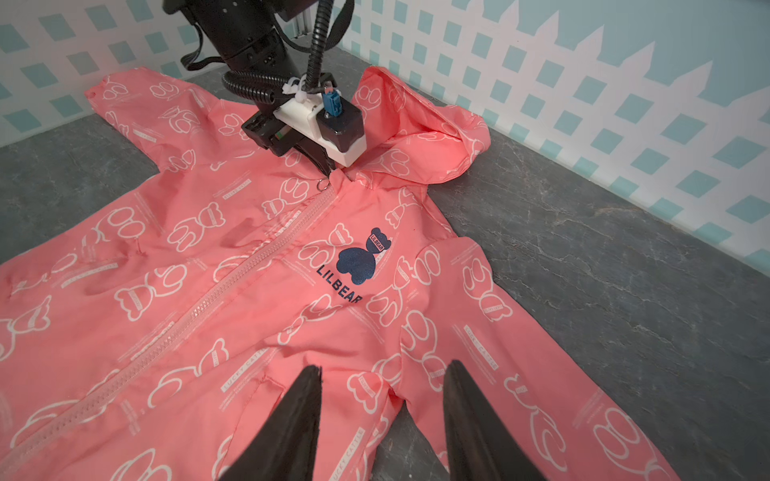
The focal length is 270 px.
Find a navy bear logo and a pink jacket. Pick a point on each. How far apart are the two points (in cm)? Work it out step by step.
Navy bear logo: pixel (357, 263), depth: about 31.4 cm
Pink jacket: pixel (252, 269), depth: about 30.0 cm
Offset in the image plane: about 11.5 cm
Depth offset = 31.4 - 30.0 = 1.4 cm
Straight-line distance = sqrt(offset in the image plane^2 + depth offset^2) = sqrt(11.5^2 + 1.4^2) = 11.6 cm
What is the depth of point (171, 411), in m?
0.215
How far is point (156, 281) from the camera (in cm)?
28.2
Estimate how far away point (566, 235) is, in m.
0.364
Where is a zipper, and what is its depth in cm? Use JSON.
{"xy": [62, 423], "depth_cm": 21.5}
